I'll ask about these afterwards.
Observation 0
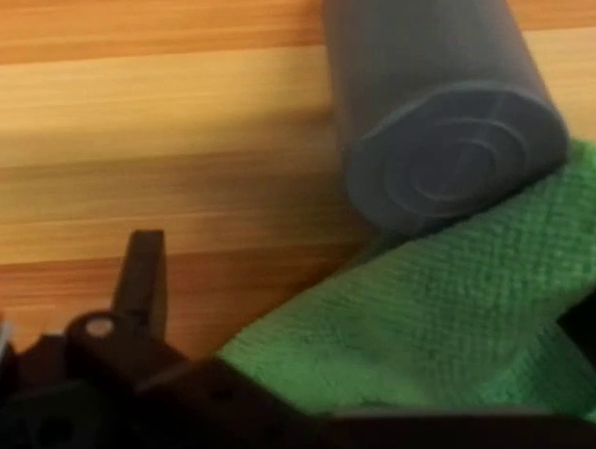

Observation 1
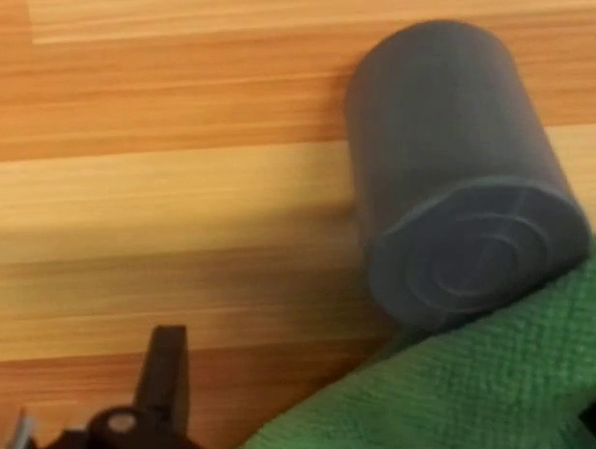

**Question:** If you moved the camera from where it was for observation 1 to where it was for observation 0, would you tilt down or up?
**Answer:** down

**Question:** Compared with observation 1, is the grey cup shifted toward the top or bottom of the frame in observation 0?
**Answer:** top

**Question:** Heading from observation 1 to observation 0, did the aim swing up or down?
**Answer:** down

